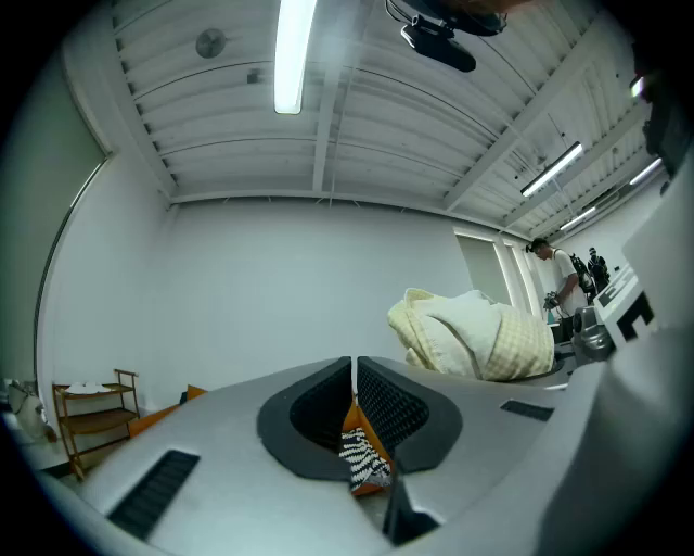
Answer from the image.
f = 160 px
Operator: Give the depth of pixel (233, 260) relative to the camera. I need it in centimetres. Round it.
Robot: Around 140 centimetres.
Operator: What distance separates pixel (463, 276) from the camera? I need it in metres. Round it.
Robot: Around 1.99 metres.
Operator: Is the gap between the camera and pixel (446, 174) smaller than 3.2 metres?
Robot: Yes.
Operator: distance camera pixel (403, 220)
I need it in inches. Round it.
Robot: Around 82 inches.
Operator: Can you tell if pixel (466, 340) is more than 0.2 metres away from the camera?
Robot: No.
